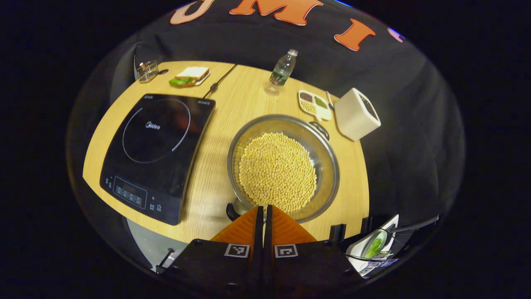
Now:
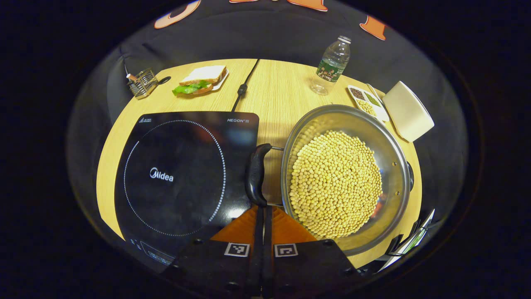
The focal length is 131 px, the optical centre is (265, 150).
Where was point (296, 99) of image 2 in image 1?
[249, 96]
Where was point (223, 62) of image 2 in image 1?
[209, 64]
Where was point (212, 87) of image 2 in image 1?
[195, 82]
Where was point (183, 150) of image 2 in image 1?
[171, 112]
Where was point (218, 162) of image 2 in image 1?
[188, 119]
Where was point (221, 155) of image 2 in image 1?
[190, 116]
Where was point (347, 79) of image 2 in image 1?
[305, 86]
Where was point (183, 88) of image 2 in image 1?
[176, 80]
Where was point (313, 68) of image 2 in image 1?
hidden
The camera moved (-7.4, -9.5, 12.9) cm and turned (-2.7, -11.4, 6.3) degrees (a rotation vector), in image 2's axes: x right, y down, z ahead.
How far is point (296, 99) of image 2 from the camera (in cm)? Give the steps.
Same point in image 1: (249, 96)
Lens distortion: too large to triangulate
Estimated depth ~ 29.7 cm
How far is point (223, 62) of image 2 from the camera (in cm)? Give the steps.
Same point in image 1: (209, 64)
Lens distortion: too large to triangulate
Estimated depth ~ 38.4 cm
